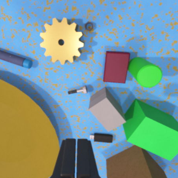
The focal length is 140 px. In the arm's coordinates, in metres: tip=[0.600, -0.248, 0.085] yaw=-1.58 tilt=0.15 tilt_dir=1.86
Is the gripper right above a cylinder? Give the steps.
Cylinder: pixel (144, 72)
Where the gripper would land: (89, 84)
Offset right in the picture ≈ 0.055 m
Offset up in the picture ≈ 0.036 m
Picture right, in the arm's axes = (cos(yaw), sin(yaw)) = (cos(-1.58), sin(-1.58)) = (-0.009, -1.000)
Picture up, in the arm's axes = (-sin(yaw), cos(yaw)) = (1.000, -0.009)
Move = offset right × picture right + offset up × picture up = 0.055 × (-0.009, -1.000) + 0.036 × (1.000, -0.009) = (0.036, -0.055) m
New position = tip + move = (0.600, -0.248) + (0.036, -0.055) = (0.636, -0.303) m
Length of the move = √(0.036² + (-0.055)²) = 0.066 m
Lined up (within 0.02 m)? 0.066 ≥ 0.02, so no
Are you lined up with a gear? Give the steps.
Gear: pixel (56, 43)
Where the gripper would land: (89, 84)
Offset right in the picture ≈ -0.042 m
Offset up in the picture ≈ 0.057 m
Picture right, in the arm's axes = (cos(yaw), sin(yaw)) = (cos(-1.58), sin(-1.58)) = (-0.009, -1.000)
Picture up, in the arm's axes = (-sin(yaw), cos(yaw)) = (1.000, -0.009)
Move = offset right × picture right + offset up × picture up = -0.042 × (-0.009, -1.000) + 0.057 × (1.000, -0.009) = (0.057, 0.041) m
New position = tip + move = (0.600, -0.248) + (0.057, 0.041) = (0.657, -0.207) m
Length of the move = √(0.057² + 0.041²) = 0.070 m
Lined up (within 0.02 m)? 0.070 ≥ 0.02, so no
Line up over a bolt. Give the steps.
Bolt: pixel (79, 90)
Where the gripper would land: (89, 84)
Offset right in the picture ≈ -0.014 m
Offset up in the picture ≈ -0.008 m
Picture right, in the arm's axes = (cos(yaw), sin(yaw)) = (cos(-1.58), sin(-1.58)) = (-0.009, -1.000)
Picture up, in the arm's axes = (-sin(yaw), cos(yaw)) = (1.000, -0.009)
Move = offset right × picture right + offset up × picture up = -0.014 × (-0.009, -1.000) + (-0.008) × (1.000, -0.009) = (-0.008, 0.014) m
New position = tip + move = (0.600, -0.248) + (-0.008, 0.014) = (0.592, -0.234) m
Length of the move = √((-0.008)² + 0.014²) = 0.016 m
Already lined up (within 0.02 m)? 0.016 < 0.02, so yes
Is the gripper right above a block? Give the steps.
Block: pixel (106, 109)
Where the gripper would land: (89, 84)
Offset right in the picture ≈ 0.024 m
Offset up in the picture ≈ -0.018 m
Picture right, in the arm's axes = (cos(yaw), sin(yaw)) = (cos(-1.58), sin(-1.58)) = (-0.009, -1.000)
Picture up, in the arm's axes = (-sin(yaw), cos(yaw)) = (1.000, -0.009)
Move = offset right × picture right + offset up × picture up = 0.024 × (-0.009, -1.000) + (-0.018) × (1.000, -0.009) = (-0.018, -0.024) m
New position = tip + move = (0.600, -0.248) + (-0.018, -0.024) = (0.582, -0.272) m
Length of the move = √((-0.018)² + (-0.024)²) = 0.030 m
Lined up (within 0.02 m)? 0.030 ≥ 0.02, so no
